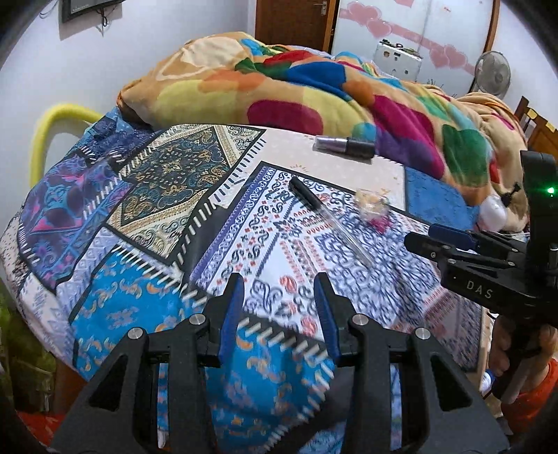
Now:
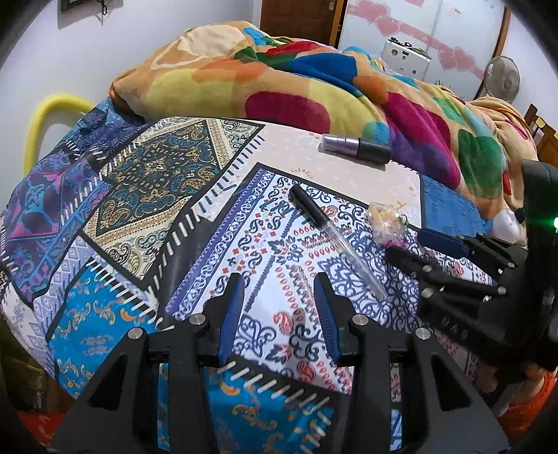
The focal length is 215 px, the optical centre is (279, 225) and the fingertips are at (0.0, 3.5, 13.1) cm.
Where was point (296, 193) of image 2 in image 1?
[294, 184]
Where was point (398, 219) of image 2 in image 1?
[380, 201]
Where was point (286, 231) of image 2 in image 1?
[287, 214]
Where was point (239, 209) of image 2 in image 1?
[248, 198]
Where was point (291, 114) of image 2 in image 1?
[288, 119]
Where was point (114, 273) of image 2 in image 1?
[141, 255]
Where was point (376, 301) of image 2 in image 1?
[365, 268]
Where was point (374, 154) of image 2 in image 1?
[360, 150]
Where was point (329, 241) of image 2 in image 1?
[323, 220]
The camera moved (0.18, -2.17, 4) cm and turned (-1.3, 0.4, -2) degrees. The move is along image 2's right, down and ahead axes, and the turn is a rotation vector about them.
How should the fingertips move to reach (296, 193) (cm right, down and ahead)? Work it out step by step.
In image 1: (294, 184)
Lens distortion: small
With the camera's turn undone = (294, 184) rotated by (1.3, -0.4, 2) degrees = (294, 179)
Parallax in y = 179 − 193 = -14 px
Pixels from centre = 179 − 225 = -46 px
Depth = (focal length × move down − pixels from centre × move ahead) / parallax = (215 × (-2.17) − (-46) × 4) / (-14) = (-466.55 − (-184)) / (-14) = -282.55 / (-14) = 20.2 cm
Right of the camera = (x − centre x) × depth / focal length = (296 − 279) × 20.2 / 215 = 1.6 cm
Down from the camera = (y − centre y) × depth / focal length = (193 − 225) × 20.2 / 215 = -3.0 cm
Offset = (right, down, depth) − fingertips = (1.6, -3.0, 20.2) − (0.0, 3.5, 13.1) = (1.6, -6.5, 7.1) cm
Is that point where the fingertips would close? no
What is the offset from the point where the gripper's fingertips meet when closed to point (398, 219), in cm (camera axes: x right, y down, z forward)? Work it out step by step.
In image 1: (380, 201)
Lens distortion: too large to triangulate
Estimated depth ≈ 17.3 cm
Right of the camera ≈ 10.8 cm
Down from the camera ≈ -0.5 cm
Offset = (right, down, depth) − fingertips = (10.8, -0.5, 17.3) − (0.0, 3.5, 13.1) = (10.8, -4.0, 4.2) cm
Is that point where the fingertips would close? no
